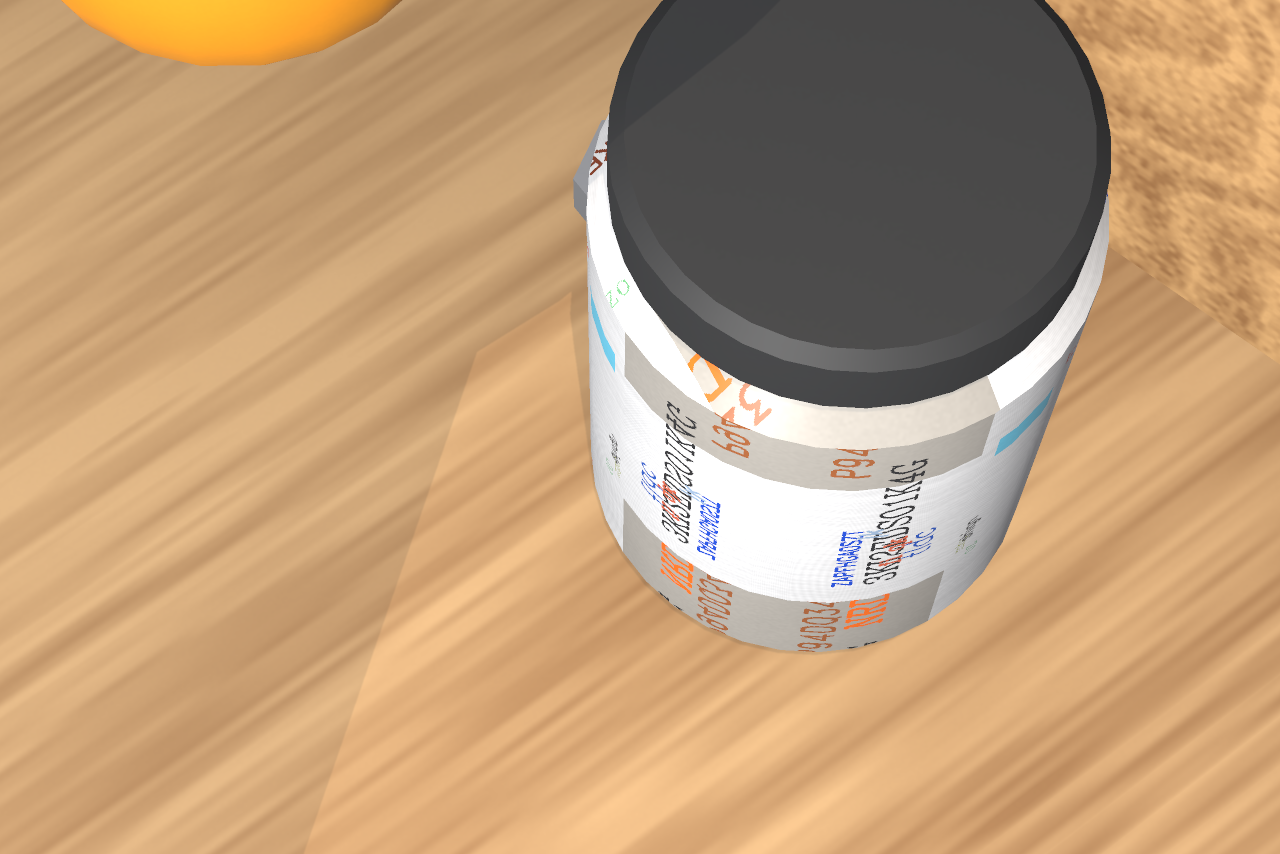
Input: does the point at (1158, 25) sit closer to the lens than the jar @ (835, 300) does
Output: No.
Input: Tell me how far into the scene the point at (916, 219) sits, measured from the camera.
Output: About 342 mm.
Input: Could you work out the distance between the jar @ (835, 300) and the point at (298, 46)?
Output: Around 135 mm, point to point.
